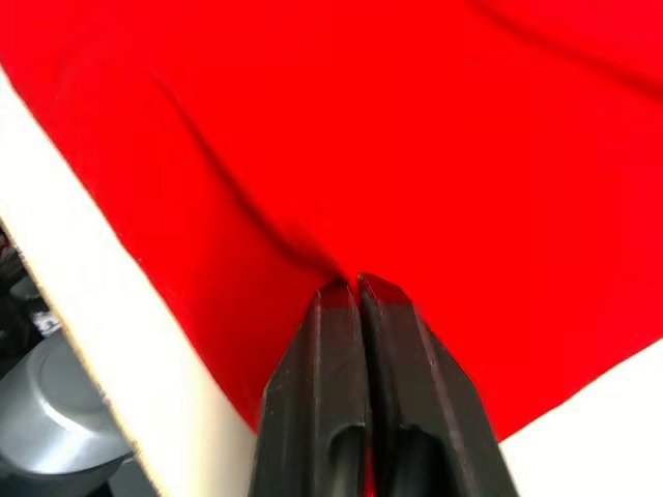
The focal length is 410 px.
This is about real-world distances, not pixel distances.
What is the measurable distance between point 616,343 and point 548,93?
0.088 metres

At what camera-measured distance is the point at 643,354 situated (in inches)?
4.13

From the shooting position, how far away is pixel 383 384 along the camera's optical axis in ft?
0.202

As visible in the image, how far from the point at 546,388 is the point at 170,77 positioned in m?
0.148

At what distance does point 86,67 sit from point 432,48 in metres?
0.125

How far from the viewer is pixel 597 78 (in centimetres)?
14.7

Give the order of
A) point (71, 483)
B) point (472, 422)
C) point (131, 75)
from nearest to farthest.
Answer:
point (472, 422)
point (131, 75)
point (71, 483)

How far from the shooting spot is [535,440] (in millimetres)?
99

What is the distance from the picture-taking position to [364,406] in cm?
5.8

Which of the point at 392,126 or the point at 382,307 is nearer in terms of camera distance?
the point at 382,307

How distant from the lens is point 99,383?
0.103 meters

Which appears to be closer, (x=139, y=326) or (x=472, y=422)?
(x=472, y=422)

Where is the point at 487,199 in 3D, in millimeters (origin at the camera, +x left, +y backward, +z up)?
(-46, -119, 13)

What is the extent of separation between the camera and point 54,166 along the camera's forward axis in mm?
132

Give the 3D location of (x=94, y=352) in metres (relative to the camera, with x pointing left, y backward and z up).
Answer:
(0.063, -0.107, -0.029)

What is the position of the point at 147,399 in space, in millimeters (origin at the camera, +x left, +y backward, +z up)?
(47, -102, -39)

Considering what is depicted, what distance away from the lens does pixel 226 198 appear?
115mm

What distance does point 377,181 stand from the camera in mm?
118

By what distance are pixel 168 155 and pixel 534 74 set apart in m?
0.130

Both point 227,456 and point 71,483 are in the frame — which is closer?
point 227,456

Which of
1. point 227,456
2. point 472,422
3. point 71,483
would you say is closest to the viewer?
point 472,422

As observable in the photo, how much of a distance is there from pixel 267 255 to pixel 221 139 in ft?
0.138
